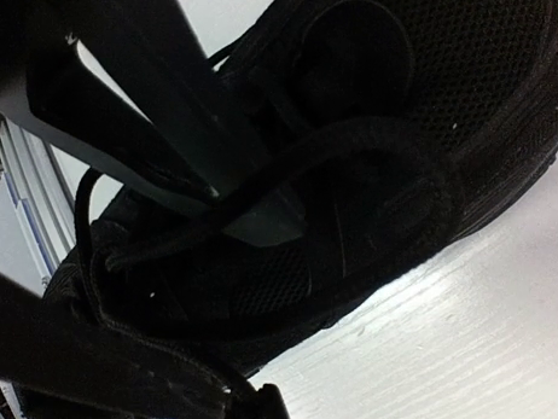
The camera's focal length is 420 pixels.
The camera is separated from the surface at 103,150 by 0.081 m.
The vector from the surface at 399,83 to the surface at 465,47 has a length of 0.016 m.
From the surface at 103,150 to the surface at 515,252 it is 0.136 m.
